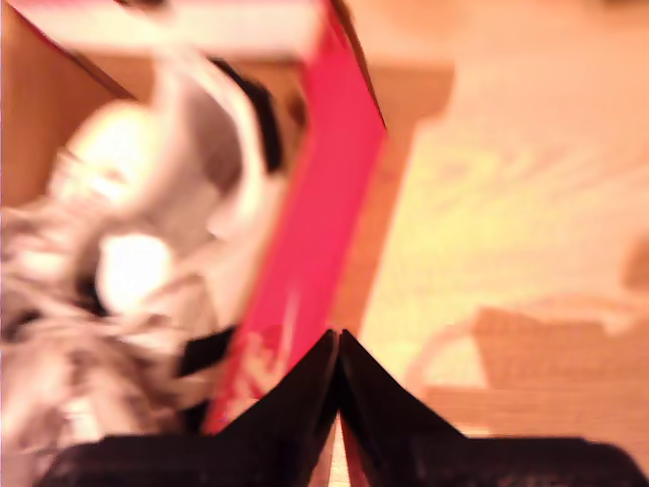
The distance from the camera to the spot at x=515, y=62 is 27.7 centimeters.
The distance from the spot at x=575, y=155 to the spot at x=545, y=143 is 1.7 centimeters.
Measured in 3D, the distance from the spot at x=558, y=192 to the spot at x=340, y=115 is 11.9 centimeters.
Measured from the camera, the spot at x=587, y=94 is 25.3 centimeters away.
